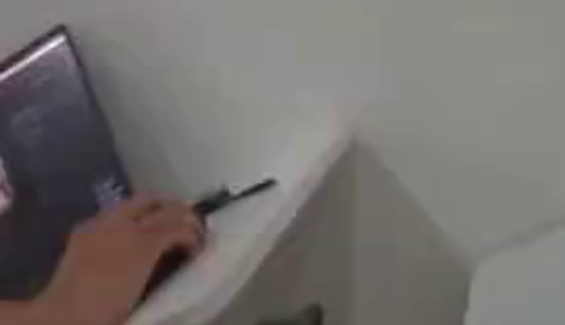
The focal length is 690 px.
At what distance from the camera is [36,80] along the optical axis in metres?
0.812

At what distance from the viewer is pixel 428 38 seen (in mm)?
669

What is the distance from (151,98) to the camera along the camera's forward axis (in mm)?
800

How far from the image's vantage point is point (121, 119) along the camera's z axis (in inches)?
32.37

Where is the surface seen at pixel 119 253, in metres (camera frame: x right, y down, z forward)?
(-0.115, 0.066, 0.541)

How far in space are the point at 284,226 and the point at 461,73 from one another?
25.2 cm

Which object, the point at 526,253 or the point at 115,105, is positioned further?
the point at 115,105

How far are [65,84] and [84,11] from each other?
0.263 feet

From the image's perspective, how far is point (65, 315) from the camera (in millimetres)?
492

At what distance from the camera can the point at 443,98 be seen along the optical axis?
687mm

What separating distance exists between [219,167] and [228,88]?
0.094 metres

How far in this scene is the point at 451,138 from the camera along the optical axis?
2.290 ft

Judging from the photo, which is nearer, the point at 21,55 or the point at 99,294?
the point at 99,294

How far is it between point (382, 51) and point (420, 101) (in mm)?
63

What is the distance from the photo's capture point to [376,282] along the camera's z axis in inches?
31.02

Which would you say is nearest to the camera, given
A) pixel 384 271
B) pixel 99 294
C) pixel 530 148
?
pixel 99 294

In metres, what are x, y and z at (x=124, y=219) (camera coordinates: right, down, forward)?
(-0.116, 0.044, 0.563)

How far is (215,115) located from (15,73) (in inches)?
8.78

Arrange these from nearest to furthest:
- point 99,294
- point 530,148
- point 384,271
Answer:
point 99,294 → point 530,148 → point 384,271

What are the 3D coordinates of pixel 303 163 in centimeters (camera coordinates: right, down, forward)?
(2.3, 0.1, 67.3)

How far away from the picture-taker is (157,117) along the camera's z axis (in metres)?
0.806

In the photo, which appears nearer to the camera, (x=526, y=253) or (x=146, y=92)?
(x=526, y=253)

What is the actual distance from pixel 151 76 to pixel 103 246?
29.3cm
